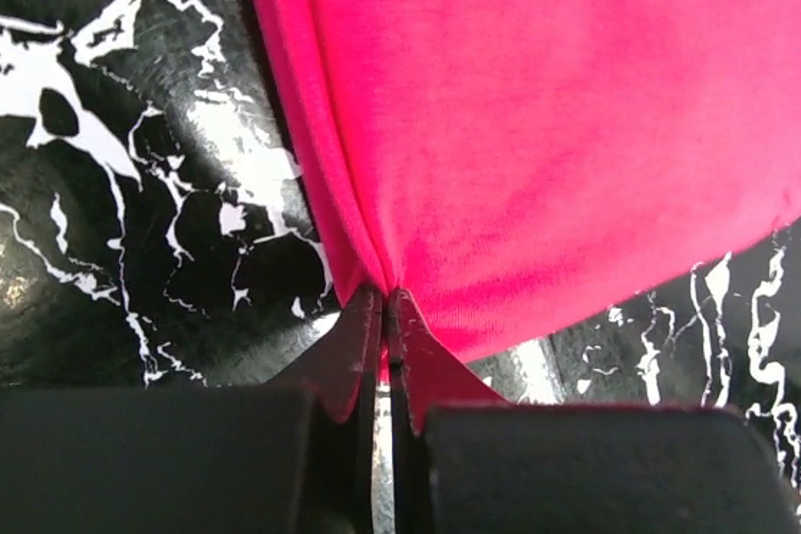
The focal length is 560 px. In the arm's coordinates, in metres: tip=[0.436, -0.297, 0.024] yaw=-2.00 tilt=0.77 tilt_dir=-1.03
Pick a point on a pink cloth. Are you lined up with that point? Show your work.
Pink cloth: pixel (553, 88)
Where the gripper would land if it went straight down: (371, 291)
Error right in the picture ≈ 0.049 m
Error up in the picture ≈ 0.056 m
Picture right, in the arm's axes = (cos(yaw), sin(yaw)) = (cos(-2.00), sin(-2.00)) = (-0.416, -0.909)
Picture up, in the arm's axes = (-sin(yaw), cos(yaw)) = (0.909, -0.416)
Move = error right * picture right + error up * picture up = 0.049 * (-0.416, -0.909) + 0.056 * (0.909, -0.416) = (0.031, -0.068) m
Goal = tip + move = (0.436, -0.297) + (0.031, -0.068) = (0.467, -0.365) m
Length of the move = sqrt(0.031^2 + (-0.068)^2) = 0.075 m
Lined up (within 0.02 m)? 0.075 >= 0.02, so no
